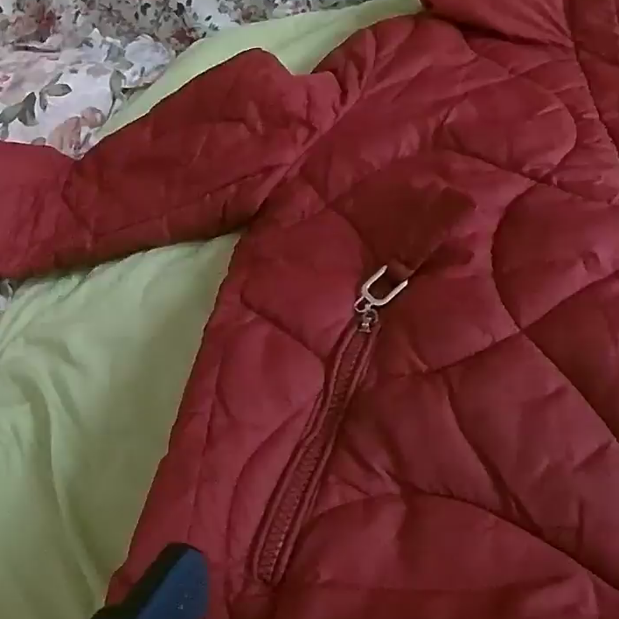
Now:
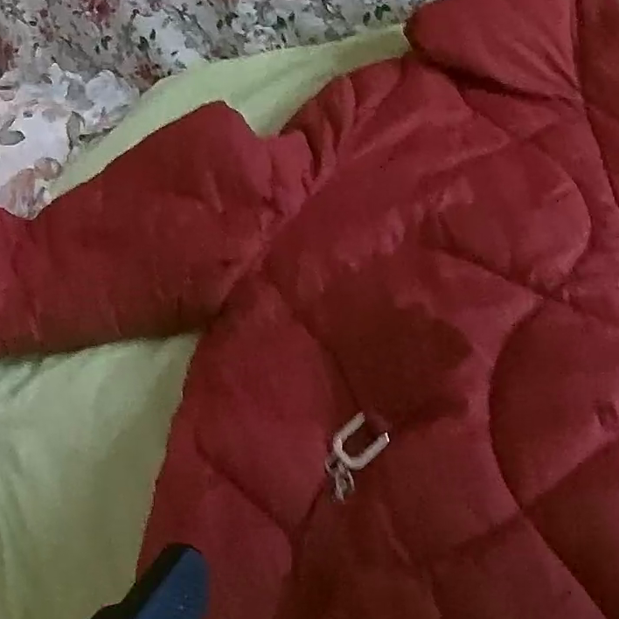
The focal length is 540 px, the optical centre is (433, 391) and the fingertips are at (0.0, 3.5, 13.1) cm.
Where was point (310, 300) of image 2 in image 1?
[340, 192]
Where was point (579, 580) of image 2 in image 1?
[572, 382]
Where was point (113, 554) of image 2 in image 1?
[156, 415]
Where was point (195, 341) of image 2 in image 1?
[238, 236]
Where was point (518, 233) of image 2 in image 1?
[514, 137]
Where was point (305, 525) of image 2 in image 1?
[335, 351]
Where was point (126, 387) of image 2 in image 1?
[173, 281]
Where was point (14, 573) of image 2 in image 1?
[59, 449]
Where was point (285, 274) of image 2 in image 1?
[319, 174]
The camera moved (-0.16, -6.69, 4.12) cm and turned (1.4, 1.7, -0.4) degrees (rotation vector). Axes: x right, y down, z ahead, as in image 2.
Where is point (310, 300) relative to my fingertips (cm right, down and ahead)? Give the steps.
In image 1: (340, 192)
Lens distortion: too large to triangulate
Depth ≈ 26.7 cm
Right of the camera ≈ -6.3 cm
Down from the camera ≈ -4.6 cm
Offset = (right, down, depth) - fingertips = (-6.3, -4.6, 26.7) - (0.0, 3.5, 13.1) = (-6.3, -8.1, 13.6) cm
Between the fingers? no
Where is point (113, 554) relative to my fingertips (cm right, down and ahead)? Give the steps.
In image 1: (156, 415)
Lens distortion: too large to triangulate
Depth ≈ 23.3 cm
Right of the camera ≈ -16.5 cm
Down from the camera ≈ 8.4 cm
Offset = (right, down, depth) - fingertips = (-16.5, 8.4, 23.3) - (0.0, 3.5, 13.1) = (-16.5, 4.9, 10.2) cm
Between the fingers? no
